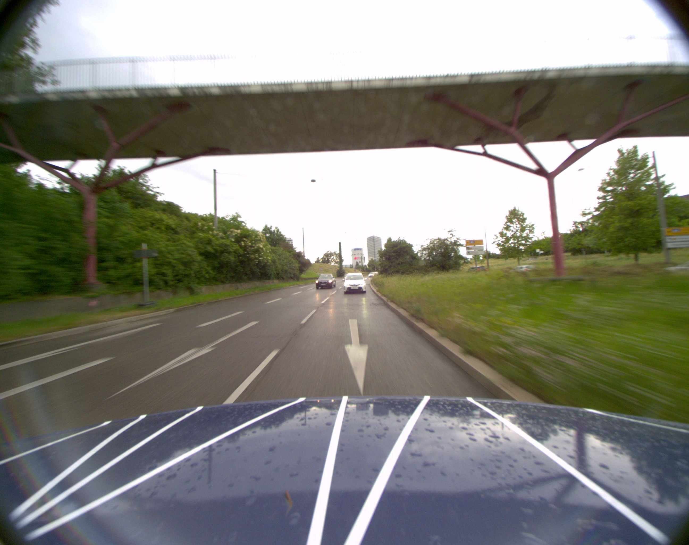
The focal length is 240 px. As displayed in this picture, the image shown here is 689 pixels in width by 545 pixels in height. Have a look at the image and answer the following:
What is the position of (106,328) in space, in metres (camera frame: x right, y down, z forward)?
(-7.93, 1.76, 8.01)

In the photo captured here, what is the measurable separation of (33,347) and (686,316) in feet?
46.1

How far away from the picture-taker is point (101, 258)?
1100cm

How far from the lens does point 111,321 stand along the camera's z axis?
8702 millimetres

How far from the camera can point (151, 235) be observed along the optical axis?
1360 cm

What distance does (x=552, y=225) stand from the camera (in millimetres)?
9958

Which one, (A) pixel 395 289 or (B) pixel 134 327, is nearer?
(B) pixel 134 327

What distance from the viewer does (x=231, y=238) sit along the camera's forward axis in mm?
21199

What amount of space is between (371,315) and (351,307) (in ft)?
8.51

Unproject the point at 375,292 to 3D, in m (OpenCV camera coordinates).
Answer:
(2.20, 1.30, 18.07)

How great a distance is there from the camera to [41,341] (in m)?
6.38

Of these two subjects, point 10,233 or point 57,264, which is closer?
point 10,233

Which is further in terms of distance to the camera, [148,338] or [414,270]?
[414,270]

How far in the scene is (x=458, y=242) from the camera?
26362mm

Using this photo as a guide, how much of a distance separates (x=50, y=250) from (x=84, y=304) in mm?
2501

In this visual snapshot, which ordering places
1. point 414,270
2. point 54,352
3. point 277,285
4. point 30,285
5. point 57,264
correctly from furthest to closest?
point 277,285, point 414,270, point 57,264, point 30,285, point 54,352

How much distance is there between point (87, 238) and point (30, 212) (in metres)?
3.12

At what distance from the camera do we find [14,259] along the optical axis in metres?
7.90

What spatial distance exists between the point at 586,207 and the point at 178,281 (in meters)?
40.1

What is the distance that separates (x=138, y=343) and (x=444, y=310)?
8340mm

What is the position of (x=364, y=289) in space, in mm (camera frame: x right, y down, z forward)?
(1561, 1189, 19965)

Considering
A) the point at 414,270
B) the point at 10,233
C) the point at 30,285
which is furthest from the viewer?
the point at 414,270

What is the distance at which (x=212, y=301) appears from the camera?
1460 centimetres
